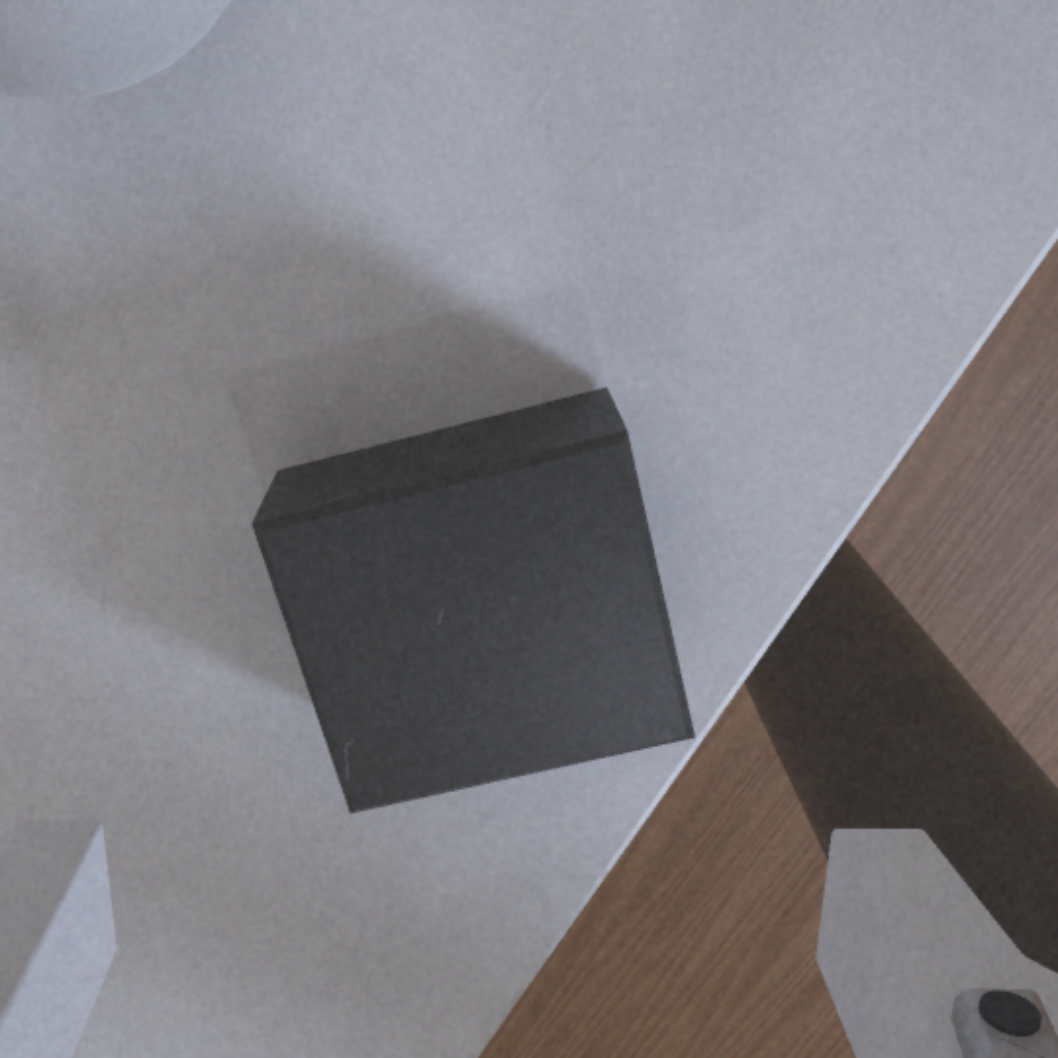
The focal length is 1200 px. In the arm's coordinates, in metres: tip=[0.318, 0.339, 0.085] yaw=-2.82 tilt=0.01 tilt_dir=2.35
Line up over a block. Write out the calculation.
Block: at (477, 602)
Spot straight below the gripper: (465, 656)
Offset right in the image ≈ 0.002 m
Offset up in the image ≈ 0.008 m
Image right, in the arm's axes = (cos(yaw), sin(yaw)) = (cos(-2.82), sin(-2.82)) = (-0.949, -0.316)
Image up, in the arm's axes = (-sin(yaw), cos(yaw)) = (0.316, -0.949)
Move = offset right × image right + offset up × image up = 0.002 × (-0.949, -0.316) + 0.008 × (0.316, -0.949) = (0.001, -0.008) m
Target = tip + move = (0.318, 0.339) + (0.001, -0.008) = (0.319, 0.331) m
Distance to move = √(0.001² + (-0.008)²) = 0.008 m
Lined up before moving (within 0.02 m)? 0.008 < 0.02, so yes
